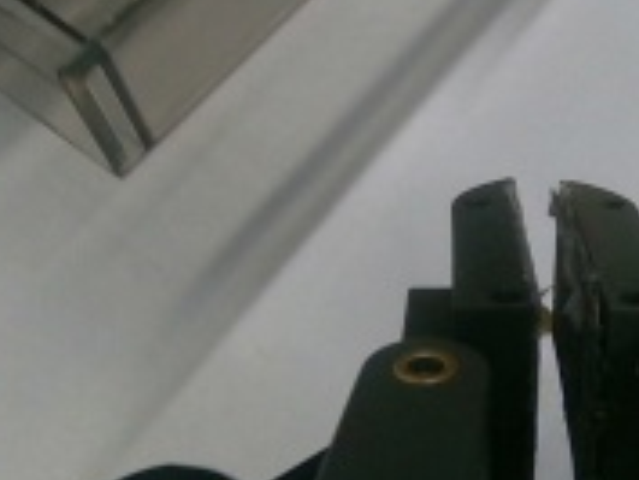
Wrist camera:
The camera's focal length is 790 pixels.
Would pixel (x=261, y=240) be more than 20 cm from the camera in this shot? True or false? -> false
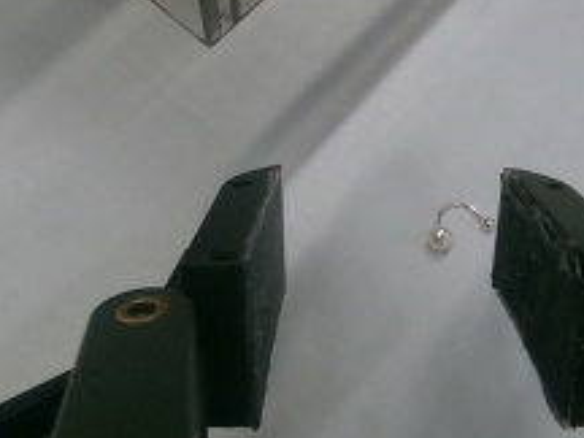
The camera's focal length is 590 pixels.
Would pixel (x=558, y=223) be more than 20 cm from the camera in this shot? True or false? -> false
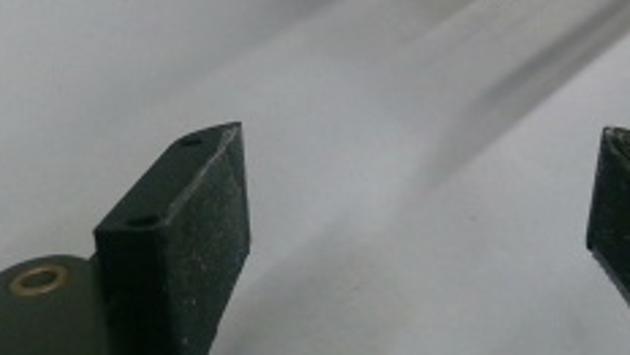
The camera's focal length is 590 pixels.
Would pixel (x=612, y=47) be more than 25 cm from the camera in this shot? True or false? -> false
